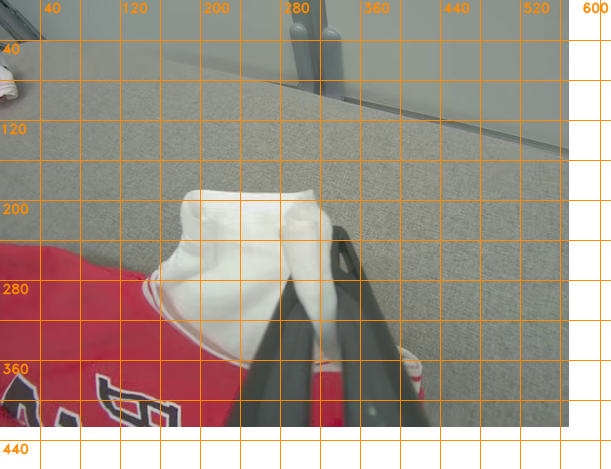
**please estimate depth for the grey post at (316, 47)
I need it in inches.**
23.2 in

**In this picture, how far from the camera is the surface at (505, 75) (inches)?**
17.6 in

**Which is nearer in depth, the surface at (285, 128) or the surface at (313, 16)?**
the surface at (285, 128)

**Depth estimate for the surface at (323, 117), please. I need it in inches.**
11.7 in

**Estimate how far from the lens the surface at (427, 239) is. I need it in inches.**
8.3 in

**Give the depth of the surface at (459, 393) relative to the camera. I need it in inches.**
6.6 in

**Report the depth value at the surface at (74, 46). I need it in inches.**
17.5 in

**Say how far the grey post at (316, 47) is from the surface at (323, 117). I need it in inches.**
14.9 in

